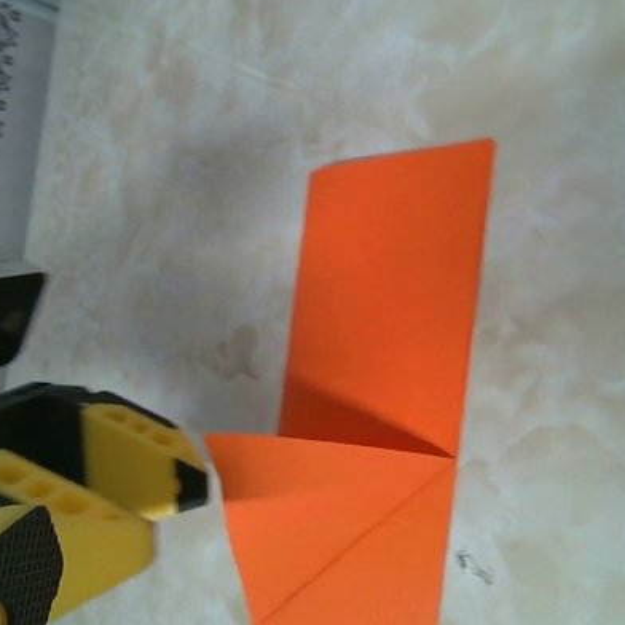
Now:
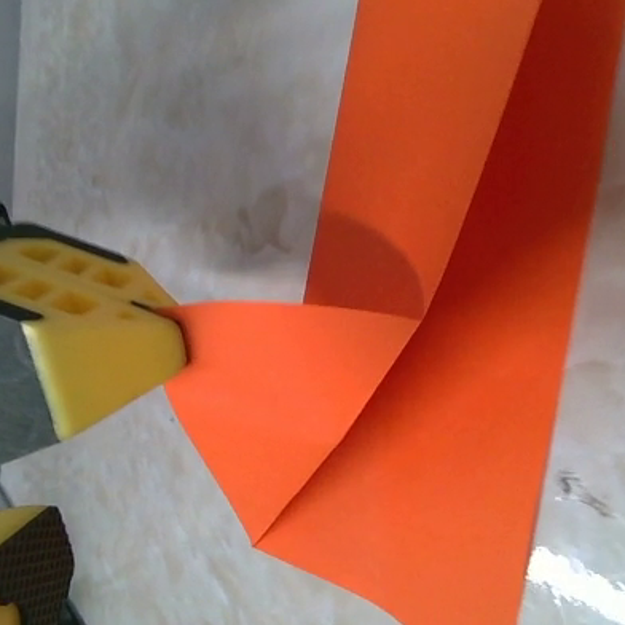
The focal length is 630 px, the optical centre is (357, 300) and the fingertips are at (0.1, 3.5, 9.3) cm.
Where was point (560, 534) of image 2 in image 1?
[460, 604]
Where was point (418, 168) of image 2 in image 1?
[356, 316]
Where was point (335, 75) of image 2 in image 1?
[294, 240]
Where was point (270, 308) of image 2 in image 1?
[256, 438]
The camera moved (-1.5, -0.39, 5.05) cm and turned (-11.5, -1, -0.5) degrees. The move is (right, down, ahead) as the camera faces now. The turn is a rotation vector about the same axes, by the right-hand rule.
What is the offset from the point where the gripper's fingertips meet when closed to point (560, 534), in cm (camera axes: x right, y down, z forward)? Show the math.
Same point in image 1: (460, 604)
Lens distortion: small
Without the rotation = (460, 604) rotated by (11.5, 1, 0.5) degrees = (462, 462)
Parallax in x = 462 − 560 = -98 px
Pixels from centre = 462 − 357 = 105 px
Depth = (focal length × move right − pixels from centre × move ahead) ÷ parallax = (630 × (-1.5) − 105 × 5.05) ÷ (-98) = (-945 − 530.25) ÷ (-98) = -1475.25 ÷ (-98) = 15.1 cm
Right of the camera = (x − centre x) × depth ÷ focal length = (560 − 357) × 15.1 ÷ 630 = 4.9 cm
Down from the camera = (y − centre y) × depth ÷ focal length = (534 − 300) × 15.1 ÷ 630 = 5.6 cm
Offset = (right, down, depth) − fingertips = (4.9, 5.6, 15.1) − (0.1, 3.5, 9.3) = (4.8, 2.1, 5.8) cm
Between the fingers? no
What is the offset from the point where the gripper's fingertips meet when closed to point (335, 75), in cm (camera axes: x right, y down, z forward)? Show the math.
Same point in image 1: (294, 240)
Lens distortion: small
Without the rotation = (294, 240) rotated by (11.5, 1, 0.5) degrees = (304, 108)
Parallax in y = 108 − 75 = 33 px
Pixels from centre = 108 − 300 = -192 px
Depth = (focal length × move down − pixels from centre × move ahead) ÷ parallax = (630 × (-0.39) − (-192) × 5.05) ÷ 33 = (-245.7 − (-969.6)) ÷ 33 = 723.9 ÷ 33 = 21.9 cm
Right of the camera = (x − centre x) × depth ÷ focal length = (335 − 357) × 21.9 ÷ 630 = -0.8 cm
Down from the camera = (y − centre y) × depth ÷ focal length = (75 − 300) × 21.9 ÷ 630 = -7.8 cm
Offset = (right, down, depth) − fingertips = (-0.8, -7.8, 21.9) − (0.1, 3.5, 9.3) = (-0.9, -11.3, 12.6) cm
Between the fingers? no
